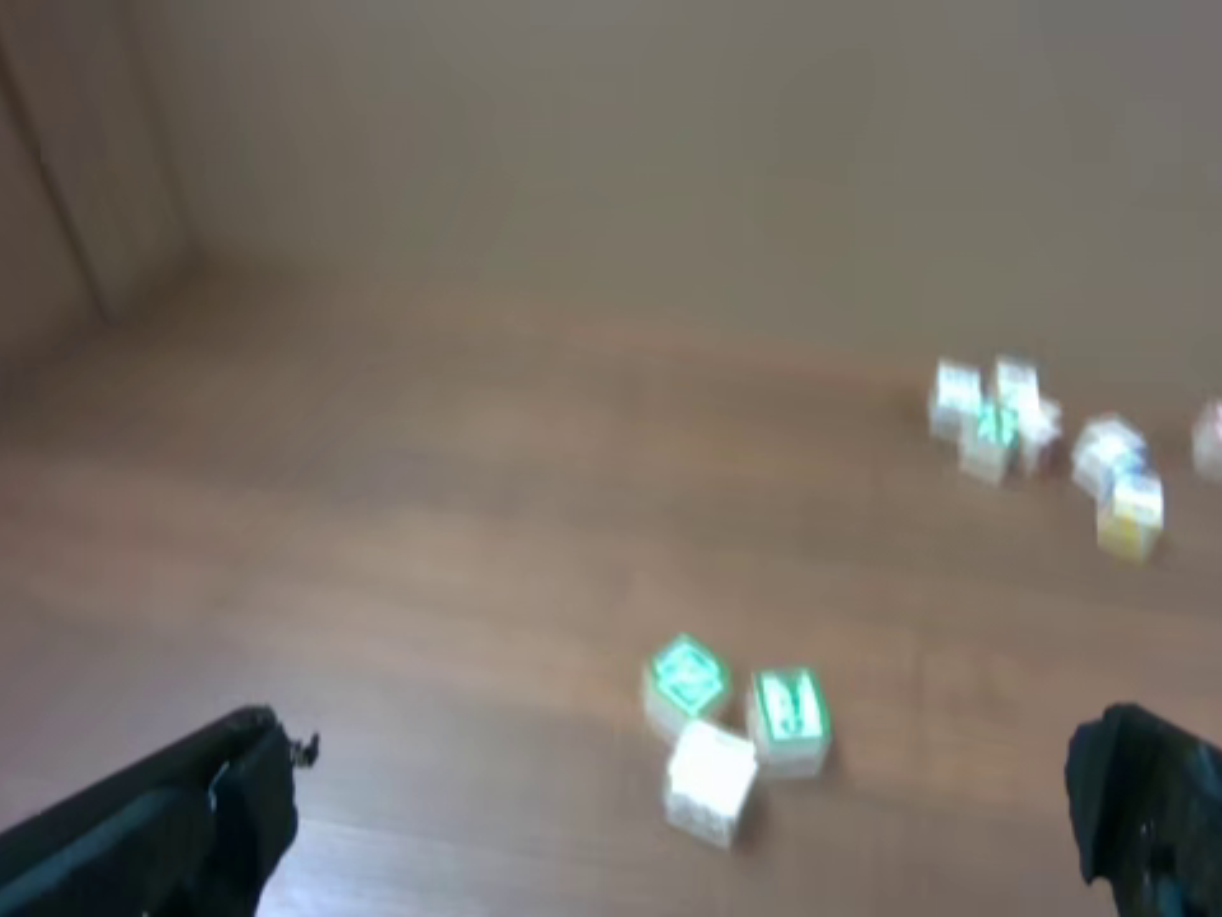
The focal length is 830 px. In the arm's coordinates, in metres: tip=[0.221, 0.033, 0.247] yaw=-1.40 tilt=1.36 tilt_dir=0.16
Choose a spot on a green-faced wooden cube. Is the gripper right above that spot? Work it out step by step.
Green-faced wooden cube: pixel (683, 676)
Going straight down, the gripper lands: below the picture
Offset right in the picture ≈ 0.016 m
Offset up in the picture ≈ 0.181 m
Picture right, in the arm's axes = (cos(yaw), sin(yaw)) = (cos(-1.40), sin(-1.40)) = (0.170, -0.985)
Picture up, in the arm's axes = (-sin(yaw), cos(yaw)) = (0.985, 0.170)
Move = offset right · picture right + offset up · picture up = 0.016 · (0.170, -0.985) + 0.181 · (0.985, 0.170) = (0.181, 0.015) m
New position = tip + move = (0.221, 0.033) + (0.181, 0.015) = (0.402, 0.048) m
Length of the move = √(0.181² + 0.015²) = 0.182 m
Lined up (within 0.02 m)? 0.182 ≥ 0.02, so no
